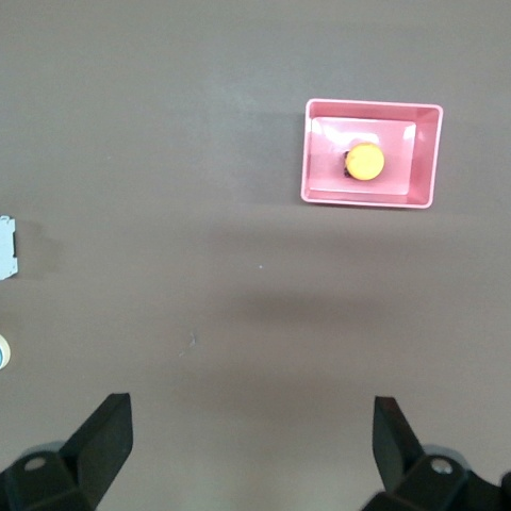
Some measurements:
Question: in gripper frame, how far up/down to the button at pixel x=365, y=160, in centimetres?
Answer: up by 13 cm

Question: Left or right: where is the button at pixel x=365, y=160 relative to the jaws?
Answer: right

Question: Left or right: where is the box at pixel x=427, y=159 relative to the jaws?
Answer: right

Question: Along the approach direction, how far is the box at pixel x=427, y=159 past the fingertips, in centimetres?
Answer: approx. 32 cm

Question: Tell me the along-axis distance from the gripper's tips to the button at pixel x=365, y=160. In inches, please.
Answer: approx. 11 in

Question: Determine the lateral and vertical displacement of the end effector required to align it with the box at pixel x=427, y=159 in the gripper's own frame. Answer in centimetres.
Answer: right by 18 cm / up by 14 cm

